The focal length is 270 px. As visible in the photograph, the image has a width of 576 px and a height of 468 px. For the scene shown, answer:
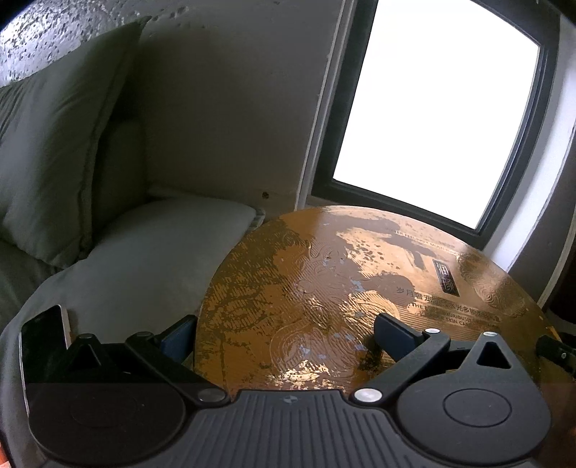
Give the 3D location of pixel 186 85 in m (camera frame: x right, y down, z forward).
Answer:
(-0.197, -0.304, 0.397)

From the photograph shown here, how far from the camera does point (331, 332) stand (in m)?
0.132

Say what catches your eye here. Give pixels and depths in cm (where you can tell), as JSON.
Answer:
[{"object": "grey sofa cushion", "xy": [144, 252], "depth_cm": 32.3}, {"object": "large gold box lid", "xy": [324, 288], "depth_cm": 15.3}, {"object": "phone", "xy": [43, 345]}]

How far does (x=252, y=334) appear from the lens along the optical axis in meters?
0.120

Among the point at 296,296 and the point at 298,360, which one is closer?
the point at 298,360

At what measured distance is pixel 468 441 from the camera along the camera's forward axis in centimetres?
3.5

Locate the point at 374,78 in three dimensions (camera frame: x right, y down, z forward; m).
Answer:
(0.168, -0.357, 0.456)

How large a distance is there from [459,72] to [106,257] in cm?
73.5

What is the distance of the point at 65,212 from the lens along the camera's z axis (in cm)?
32.0

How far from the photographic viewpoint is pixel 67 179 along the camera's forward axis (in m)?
0.308

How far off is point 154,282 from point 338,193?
0.443 m

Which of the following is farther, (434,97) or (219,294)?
(434,97)

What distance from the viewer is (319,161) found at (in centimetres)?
56.4

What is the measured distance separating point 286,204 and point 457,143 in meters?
0.415

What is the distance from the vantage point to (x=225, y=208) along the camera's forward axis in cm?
43.0

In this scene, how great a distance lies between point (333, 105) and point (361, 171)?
16.4cm

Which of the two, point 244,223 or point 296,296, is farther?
point 244,223

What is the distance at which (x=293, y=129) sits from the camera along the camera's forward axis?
428 mm
